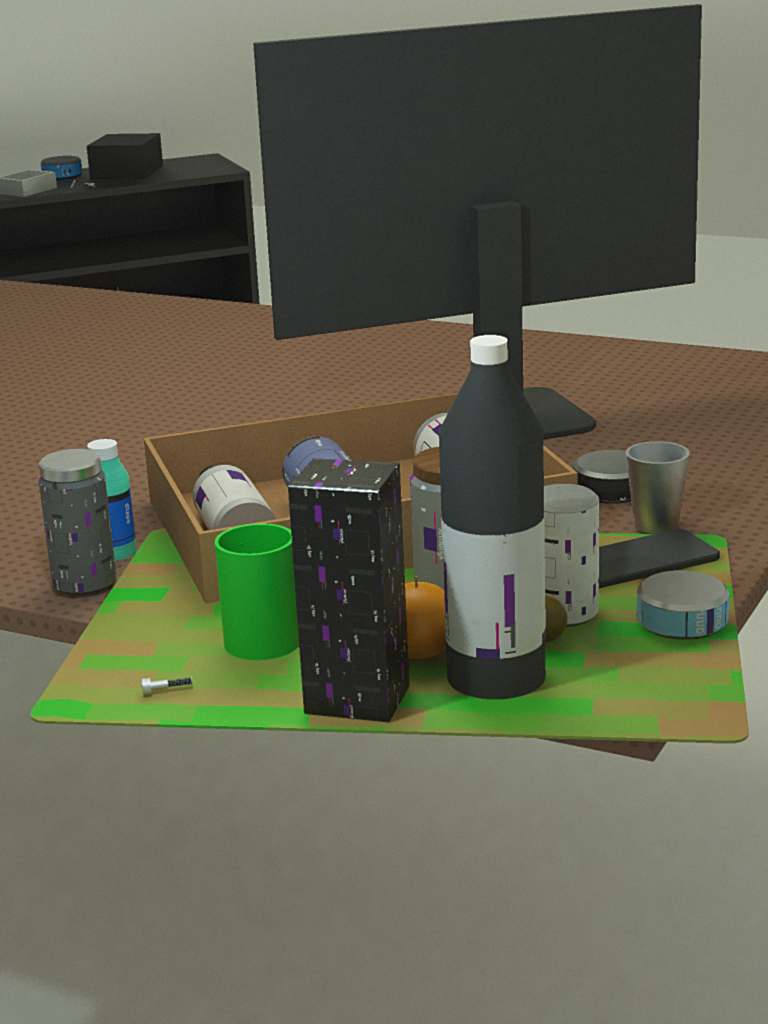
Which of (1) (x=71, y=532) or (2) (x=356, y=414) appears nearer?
(1) (x=71, y=532)

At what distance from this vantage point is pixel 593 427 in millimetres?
2122

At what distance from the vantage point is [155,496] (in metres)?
1.920

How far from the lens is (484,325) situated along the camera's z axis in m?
2.081

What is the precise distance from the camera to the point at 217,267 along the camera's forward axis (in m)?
3.863

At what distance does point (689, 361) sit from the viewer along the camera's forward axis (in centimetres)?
236.5

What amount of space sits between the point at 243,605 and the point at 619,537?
0.452 meters

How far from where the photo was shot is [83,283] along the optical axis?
376.5 cm

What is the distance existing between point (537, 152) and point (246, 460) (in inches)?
20.05

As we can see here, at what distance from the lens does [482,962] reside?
2.353 meters

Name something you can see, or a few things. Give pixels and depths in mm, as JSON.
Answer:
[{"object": "bolt", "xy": [162, 684], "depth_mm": 1526}, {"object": "can", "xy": [682, 604], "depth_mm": 1571}]

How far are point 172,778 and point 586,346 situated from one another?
1.009m

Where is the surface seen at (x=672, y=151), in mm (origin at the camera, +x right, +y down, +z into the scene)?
(354, -443, 2109)

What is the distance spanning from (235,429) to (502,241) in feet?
1.298

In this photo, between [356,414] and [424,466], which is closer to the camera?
[424,466]

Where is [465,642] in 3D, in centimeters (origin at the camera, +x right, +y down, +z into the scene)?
(7.0, 11.3, 148.2)

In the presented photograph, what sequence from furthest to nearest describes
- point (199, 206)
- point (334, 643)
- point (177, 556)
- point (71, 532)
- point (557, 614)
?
point (199, 206), point (177, 556), point (71, 532), point (557, 614), point (334, 643)

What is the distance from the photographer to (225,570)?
1560 mm
